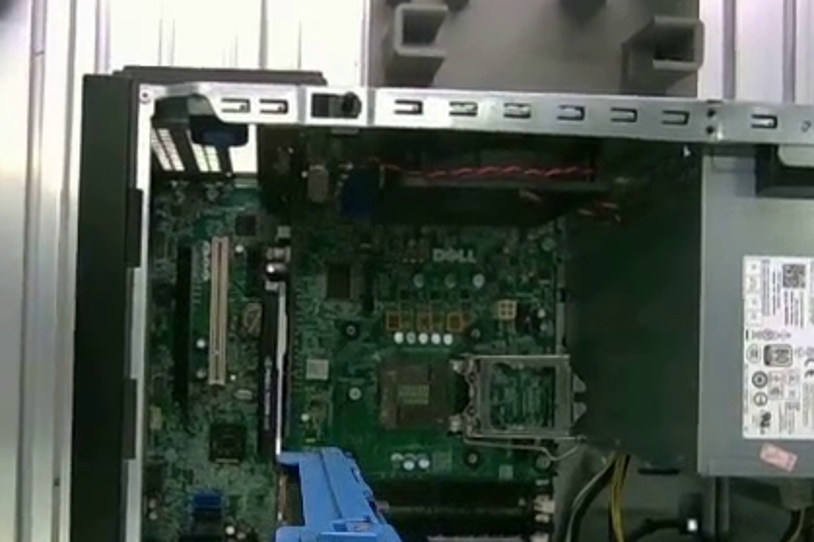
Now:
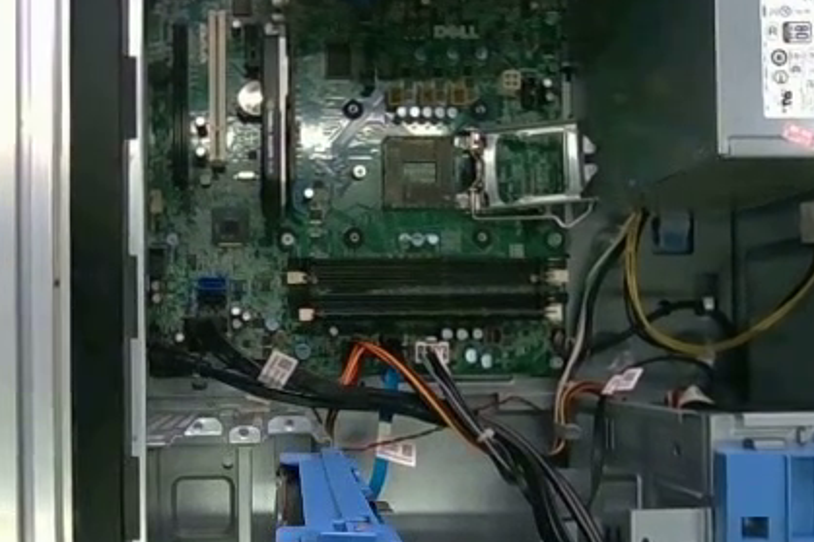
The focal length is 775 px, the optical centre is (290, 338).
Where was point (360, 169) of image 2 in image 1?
[355, 392]
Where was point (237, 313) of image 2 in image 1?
[232, 532]
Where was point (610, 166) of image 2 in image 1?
[599, 413]
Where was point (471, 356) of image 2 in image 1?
out of view
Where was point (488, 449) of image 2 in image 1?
out of view
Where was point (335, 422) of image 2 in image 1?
out of view
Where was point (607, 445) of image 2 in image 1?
out of view
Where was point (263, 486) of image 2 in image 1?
out of view
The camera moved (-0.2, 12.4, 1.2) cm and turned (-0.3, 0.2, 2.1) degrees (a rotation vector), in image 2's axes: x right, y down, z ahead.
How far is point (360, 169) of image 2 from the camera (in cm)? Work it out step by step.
Match in image 1: (355, 392)
Lens distortion: small
With the camera's turn undone = (355, 392) rotated by (0.3, -0.2, -2.1) degrees = (354, 386)
Shift in y = 386 − 169 = 217 px
Pixels from centre = 386 − 338 = 48 px
Depth = (focal length × move down − pixels from centre × move ahead) / shift = (775 × 12.4 − 48 × 1.2) / 217 = (9610 − 57.6) / 217 = 9552.4 / 217 = 44.0 cm
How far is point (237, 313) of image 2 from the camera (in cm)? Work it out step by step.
Match in image 1: (232, 532)
Lens distortion: small
With the camera's turn undone = (232, 532) rotated by (0.3, -0.2, -2.1) degrees = (236, 530)
Shift in y = 530 − 313 = 217 px
Pixels from centre = 530 − 338 = 192 px
Depth = (focal length × move down − pixels from centre × move ahead) / shift = (775 × 12.4 − 192 × 1.2) / 217 = (9610 − 230.4) / 217 = 9379.6 / 217 = 43.2 cm
